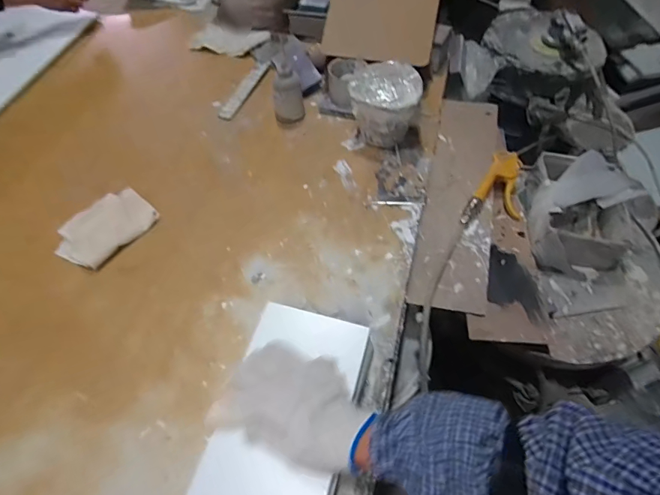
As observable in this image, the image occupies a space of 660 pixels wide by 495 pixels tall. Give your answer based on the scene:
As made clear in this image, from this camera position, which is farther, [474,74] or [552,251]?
[474,74]

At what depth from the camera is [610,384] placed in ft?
2.289

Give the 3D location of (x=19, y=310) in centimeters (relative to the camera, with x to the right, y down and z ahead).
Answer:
(-49.6, 10.1, 66.8)

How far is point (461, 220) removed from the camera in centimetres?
71.1

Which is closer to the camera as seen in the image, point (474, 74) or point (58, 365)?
point (58, 365)

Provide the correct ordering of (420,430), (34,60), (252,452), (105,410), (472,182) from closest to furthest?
(420,430) < (252,452) < (105,410) < (472,182) < (34,60)

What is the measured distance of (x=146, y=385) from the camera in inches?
22.82

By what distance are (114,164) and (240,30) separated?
52.0 centimetres

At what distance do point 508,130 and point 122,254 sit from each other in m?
1.059

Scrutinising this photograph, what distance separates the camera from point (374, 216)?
73.4 centimetres

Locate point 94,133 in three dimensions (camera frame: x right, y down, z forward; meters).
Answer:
(-0.461, -0.222, 0.817)

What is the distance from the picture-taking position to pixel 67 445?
0.540 meters

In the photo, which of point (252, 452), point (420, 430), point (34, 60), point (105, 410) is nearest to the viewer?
point (420, 430)

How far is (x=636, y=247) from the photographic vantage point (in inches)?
28.98

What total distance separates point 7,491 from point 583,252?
0.879 metres

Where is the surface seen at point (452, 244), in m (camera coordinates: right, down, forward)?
(0.205, -0.004, 0.699)

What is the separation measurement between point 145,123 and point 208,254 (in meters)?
0.345

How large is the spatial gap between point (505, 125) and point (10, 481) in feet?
4.255

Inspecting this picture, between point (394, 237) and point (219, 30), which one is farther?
point (219, 30)

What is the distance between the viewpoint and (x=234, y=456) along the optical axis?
18.06 inches

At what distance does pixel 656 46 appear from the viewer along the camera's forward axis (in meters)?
1.737

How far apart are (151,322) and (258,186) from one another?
30.7cm

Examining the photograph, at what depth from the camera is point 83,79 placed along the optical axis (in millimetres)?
922
